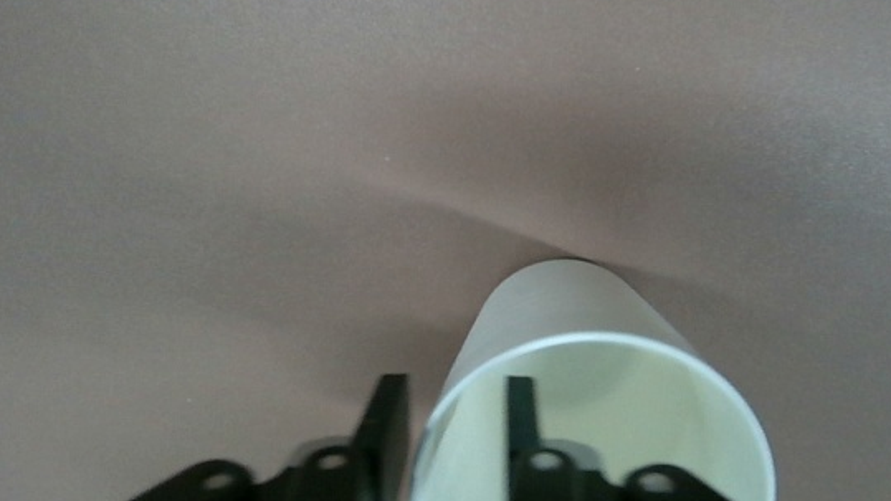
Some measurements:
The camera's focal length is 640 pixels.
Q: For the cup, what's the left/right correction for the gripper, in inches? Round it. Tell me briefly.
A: Probably 2 inches right.
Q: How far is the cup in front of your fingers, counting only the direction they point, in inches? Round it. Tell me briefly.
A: Approximately 2 inches.
